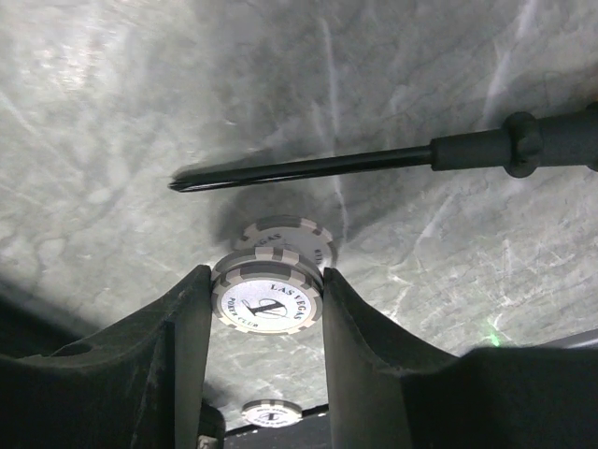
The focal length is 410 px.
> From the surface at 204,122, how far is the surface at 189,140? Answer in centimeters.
Straight line: 0.9cm.
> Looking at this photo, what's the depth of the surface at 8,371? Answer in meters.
Around 0.037m.
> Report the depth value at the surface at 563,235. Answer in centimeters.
Its depth is about 15.2cm.
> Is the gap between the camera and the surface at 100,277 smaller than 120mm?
No.
